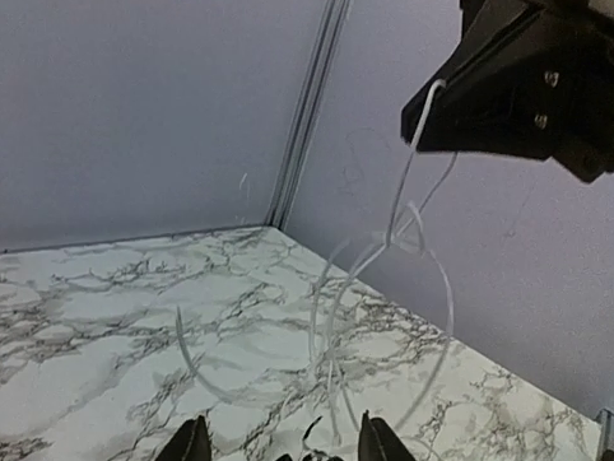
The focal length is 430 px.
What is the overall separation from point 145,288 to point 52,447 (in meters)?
0.274

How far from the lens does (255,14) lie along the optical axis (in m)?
0.656

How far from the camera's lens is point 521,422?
0.463m

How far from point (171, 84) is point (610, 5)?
1.944 feet

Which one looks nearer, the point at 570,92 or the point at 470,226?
the point at 570,92

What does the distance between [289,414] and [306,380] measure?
61mm

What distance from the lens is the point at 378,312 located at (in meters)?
0.649

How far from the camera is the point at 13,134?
452 mm

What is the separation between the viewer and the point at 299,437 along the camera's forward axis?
372 mm

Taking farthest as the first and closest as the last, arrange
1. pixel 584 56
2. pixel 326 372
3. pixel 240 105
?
1. pixel 240 105
2. pixel 326 372
3. pixel 584 56

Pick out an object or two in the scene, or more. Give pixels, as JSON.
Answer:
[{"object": "thin white cable", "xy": [410, 163]}]

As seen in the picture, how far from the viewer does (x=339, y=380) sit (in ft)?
1.544

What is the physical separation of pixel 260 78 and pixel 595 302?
2.182 feet

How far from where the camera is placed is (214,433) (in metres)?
0.347

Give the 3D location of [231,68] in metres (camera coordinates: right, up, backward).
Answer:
(-0.124, 0.269, -0.670)

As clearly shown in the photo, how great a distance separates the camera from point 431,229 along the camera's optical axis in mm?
712

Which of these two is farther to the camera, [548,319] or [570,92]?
[548,319]

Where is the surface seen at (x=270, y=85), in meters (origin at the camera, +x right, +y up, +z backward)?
(-0.065, 0.263, -0.753)
